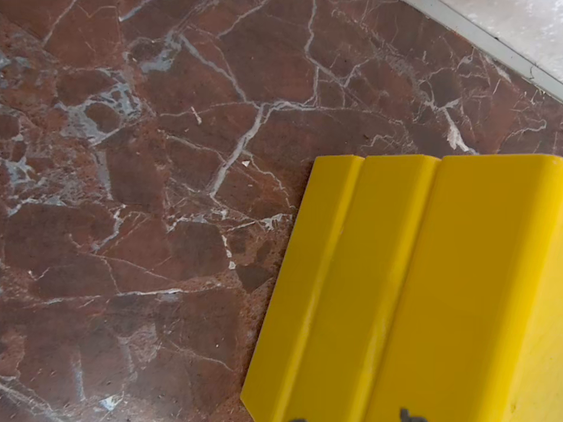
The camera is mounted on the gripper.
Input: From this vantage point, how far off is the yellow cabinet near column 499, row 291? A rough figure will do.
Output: Roughly 15 cm.
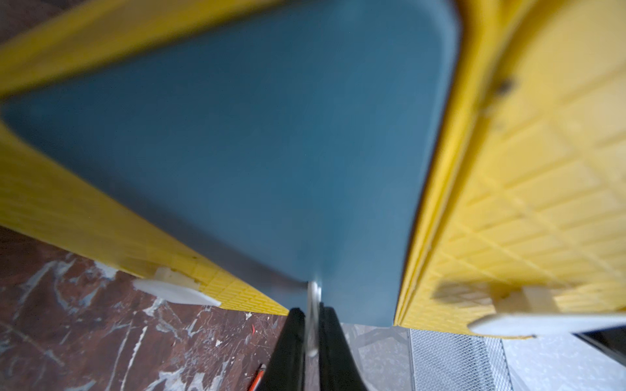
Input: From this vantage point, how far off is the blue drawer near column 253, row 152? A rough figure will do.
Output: Roughly 4 cm.
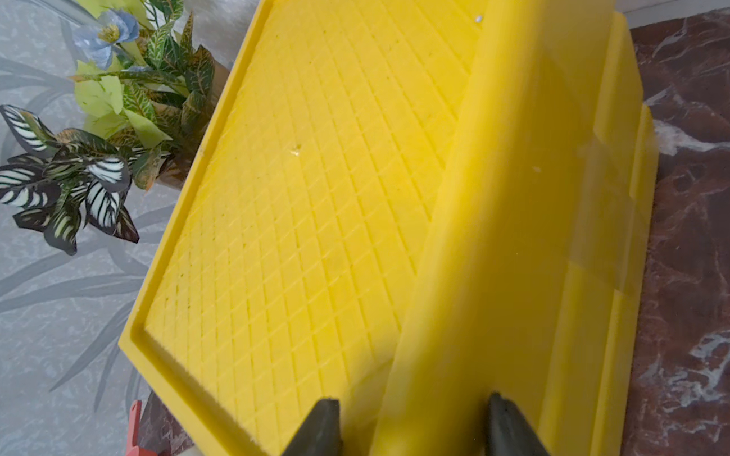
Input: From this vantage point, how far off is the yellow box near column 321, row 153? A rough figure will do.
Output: Roughly 15 cm.
